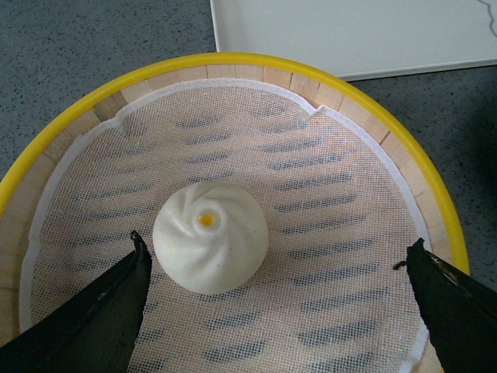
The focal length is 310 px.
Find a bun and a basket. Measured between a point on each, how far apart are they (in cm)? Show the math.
Bun: pixel (210, 236), depth ≈ 13.2 cm
Basket: pixel (310, 74), depth ≈ 17.3 cm
Offset across the image ≈ 9.9 cm
Depth offset = 17.3 - 13.2 = 4.1 cm
Total distance = √(offset across the image² + depth offset²) = √(9.9² + 4.1²) = 10.7 cm
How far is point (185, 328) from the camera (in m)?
0.15
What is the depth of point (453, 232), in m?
0.14
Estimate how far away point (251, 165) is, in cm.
18.6
